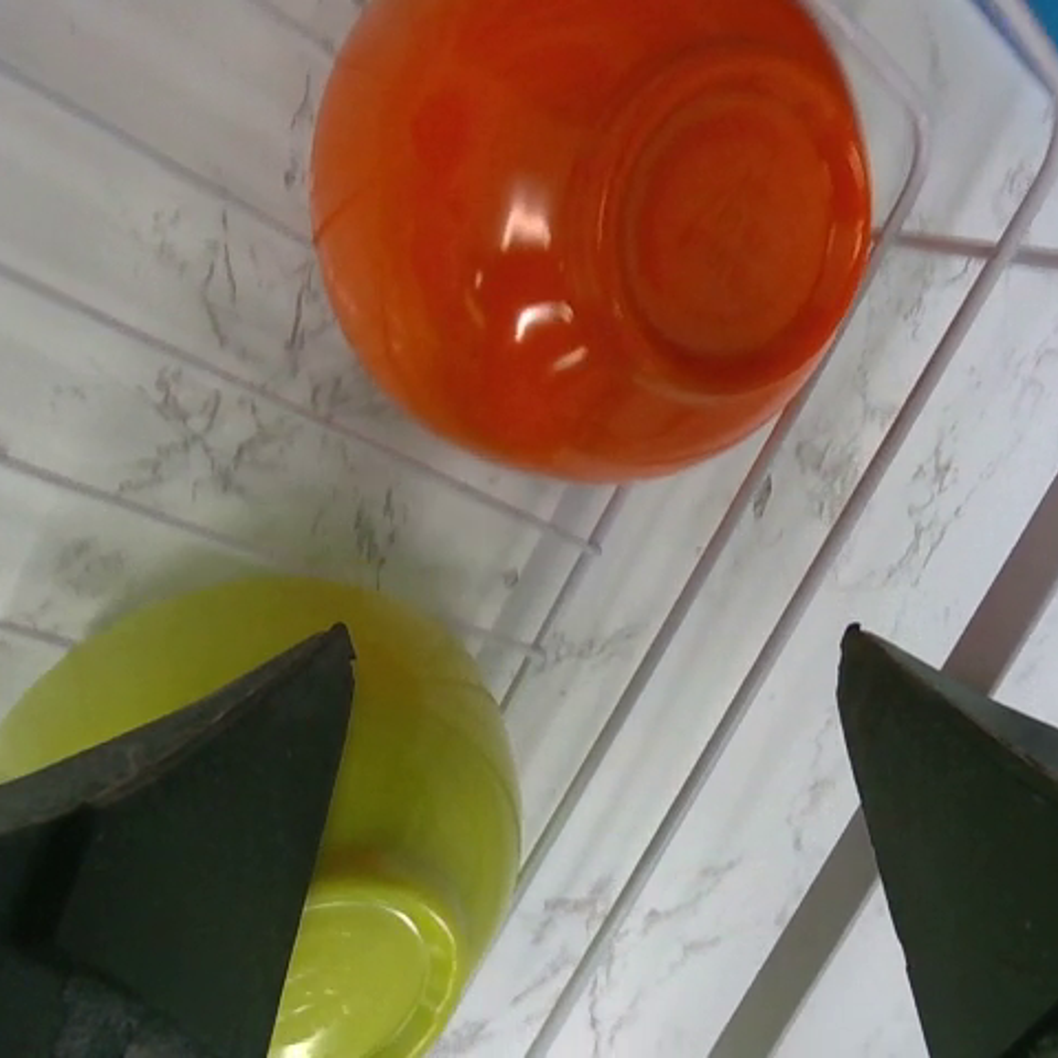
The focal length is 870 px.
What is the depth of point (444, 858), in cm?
15.1
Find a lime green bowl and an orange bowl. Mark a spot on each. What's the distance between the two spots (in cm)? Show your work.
Lime green bowl: at (417, 865), depth ≈ 14.4 cm
Orange bowl: at (594, 208), depth ≈ 12.4 cm
Difference across the image ≈ 10.7 cm
Depth difference = 14.4 - 12.4 = 2.0 cm
Total distance = sqrt(difference across the image^2 + depth difference^2) = sqrt(10.7^2 + 2.0^2) = 10.9 cm
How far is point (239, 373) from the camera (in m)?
0.184
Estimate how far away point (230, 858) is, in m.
0.101
